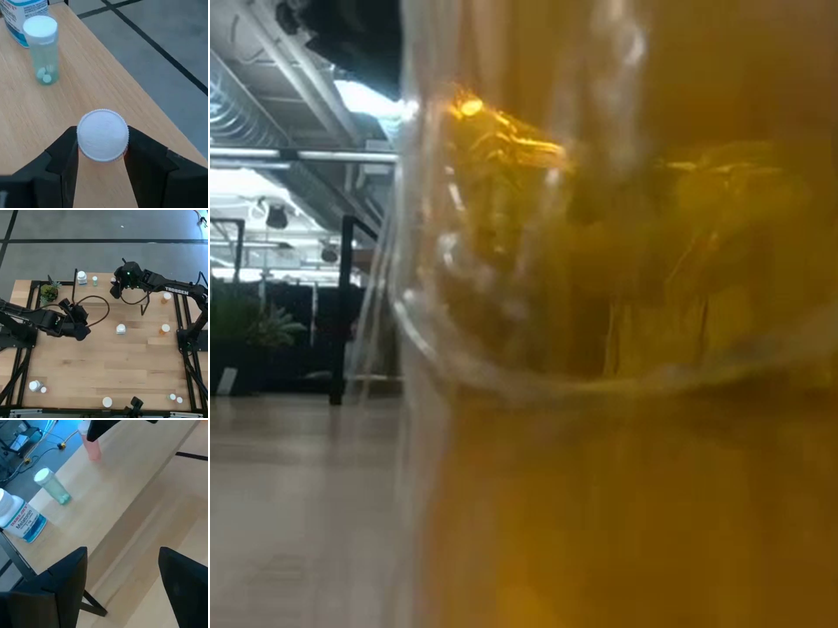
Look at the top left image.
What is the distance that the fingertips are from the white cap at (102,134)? about 0.018 m
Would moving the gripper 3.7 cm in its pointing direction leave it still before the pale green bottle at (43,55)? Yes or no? yes
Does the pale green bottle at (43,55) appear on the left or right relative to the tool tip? left
